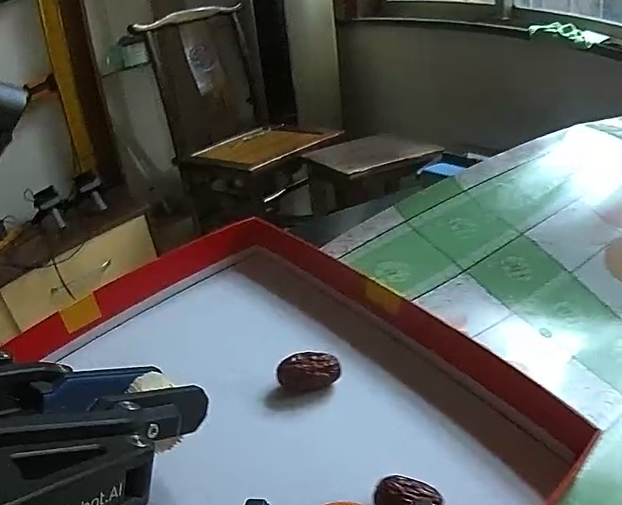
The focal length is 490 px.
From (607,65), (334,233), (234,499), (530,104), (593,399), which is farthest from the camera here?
(530,104)

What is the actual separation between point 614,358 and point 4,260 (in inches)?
72.45

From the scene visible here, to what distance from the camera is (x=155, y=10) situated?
5.556 feet

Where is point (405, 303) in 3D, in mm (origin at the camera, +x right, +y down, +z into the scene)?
(49, 26, 251)

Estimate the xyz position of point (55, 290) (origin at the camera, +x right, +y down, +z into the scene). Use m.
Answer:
(-0.873, 0.082, 1.515)

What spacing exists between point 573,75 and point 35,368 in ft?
5.00

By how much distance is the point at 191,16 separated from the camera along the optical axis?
152.5 cm

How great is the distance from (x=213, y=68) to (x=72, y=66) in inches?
22.06

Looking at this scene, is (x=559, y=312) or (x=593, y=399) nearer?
(x=593, y=399)

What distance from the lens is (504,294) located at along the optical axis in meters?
0.30

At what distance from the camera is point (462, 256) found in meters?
0.33

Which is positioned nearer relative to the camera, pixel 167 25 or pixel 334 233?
pixel 334 233

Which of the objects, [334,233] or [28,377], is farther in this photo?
[334,233]

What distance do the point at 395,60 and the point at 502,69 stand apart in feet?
1.55

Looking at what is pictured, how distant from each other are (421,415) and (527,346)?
0.298 feet

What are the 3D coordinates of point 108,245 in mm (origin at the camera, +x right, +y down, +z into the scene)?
(-699, -58, 1606)

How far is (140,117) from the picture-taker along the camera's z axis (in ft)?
6.19

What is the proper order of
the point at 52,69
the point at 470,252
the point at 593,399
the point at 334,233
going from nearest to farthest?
the point at 593,399, the point at 470,252, the point at 334,233, the point at 52,69

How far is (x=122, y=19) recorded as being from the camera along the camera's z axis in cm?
167.2

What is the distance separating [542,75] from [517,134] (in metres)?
0.23

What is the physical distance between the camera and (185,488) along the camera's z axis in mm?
187

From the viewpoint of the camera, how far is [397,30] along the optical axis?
1744mm

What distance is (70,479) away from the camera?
89 millimetres
